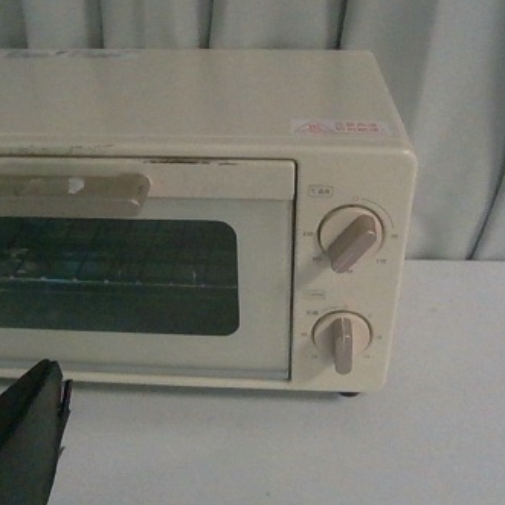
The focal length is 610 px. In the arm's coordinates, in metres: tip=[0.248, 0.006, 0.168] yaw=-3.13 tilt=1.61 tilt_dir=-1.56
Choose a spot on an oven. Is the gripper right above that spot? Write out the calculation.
Oven: pixel (104, 214)
Going straight down, the gripper lands: below the picture
Offset right in the picture ≈ -0.077 m
Offset up in the picture ≈ 0.204 m
Picture right, in the arm's axes = (cos(yaw), sin(yaw)) = (cos(-3.13), sin(-3.13)) = (-1.000, -0.012)
Picture up, in the arm's axes = (-sin(yaw), cos(yaw)) = (0.012, -1.000)
Move = offset right · picture right + offset up · picture up = -0.077 · (-1.000, -0.012) + 0.204 · (0.012, -1.000) = (0.079, -0.203) m
Target = tip + move = (0.248, 0.006) + (0.079, -0.203) = (0.327, -0.197) m
Distance to move = √(0.079² + (-0.203)²) = 0.218 m
Lined up (within 0.02 m)? 0.218 ≥ 0.02, so no
